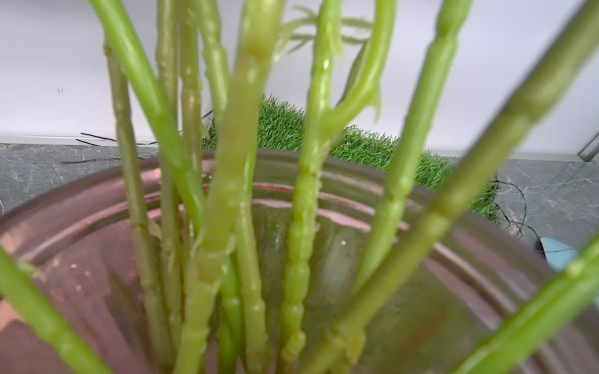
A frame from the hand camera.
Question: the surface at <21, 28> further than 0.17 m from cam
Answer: Yes

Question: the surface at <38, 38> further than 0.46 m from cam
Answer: No

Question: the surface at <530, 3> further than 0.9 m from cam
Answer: No

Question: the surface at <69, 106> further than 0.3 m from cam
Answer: Yes

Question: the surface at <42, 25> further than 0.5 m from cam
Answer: No

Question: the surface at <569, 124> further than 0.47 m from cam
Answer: Yes

